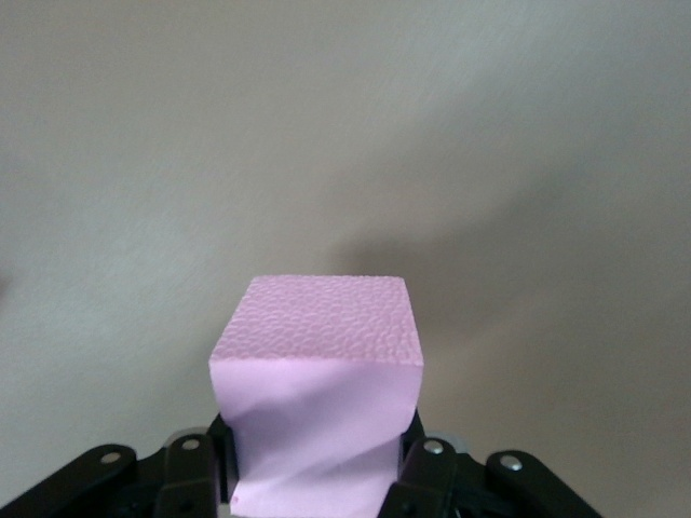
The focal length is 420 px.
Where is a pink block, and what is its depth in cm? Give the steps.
Pixel: (315, 364)
Edges: (216, 396), (417, 396)
Apparent span = 417 - 216 = 201 px
Actual span ≈ 5.7 cm
Depth = focal length × actual span / apparent span = 420 × 5.7 / 201 = 11.9 cm
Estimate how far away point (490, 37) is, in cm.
23.7
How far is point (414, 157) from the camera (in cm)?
24.4
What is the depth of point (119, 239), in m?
0.242
